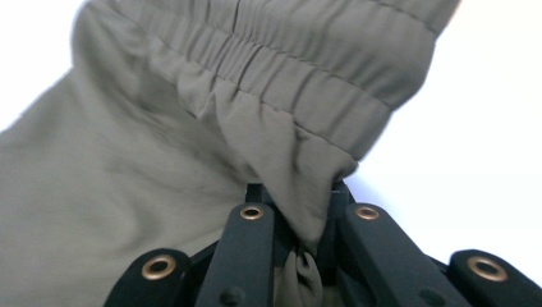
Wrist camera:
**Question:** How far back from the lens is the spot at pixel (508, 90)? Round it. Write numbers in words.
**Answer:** Sixteen centimetres.

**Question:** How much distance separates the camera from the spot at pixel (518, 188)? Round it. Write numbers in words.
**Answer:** Thirteen centimetres.

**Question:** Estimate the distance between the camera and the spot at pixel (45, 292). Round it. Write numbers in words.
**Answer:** Eleven centimetres.

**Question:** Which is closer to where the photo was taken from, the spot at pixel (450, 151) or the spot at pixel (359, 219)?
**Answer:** The spot at pixel (359, 219).

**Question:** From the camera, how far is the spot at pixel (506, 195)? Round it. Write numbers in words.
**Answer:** Thirteen centimetres.

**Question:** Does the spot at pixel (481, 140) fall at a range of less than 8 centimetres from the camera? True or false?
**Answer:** False.

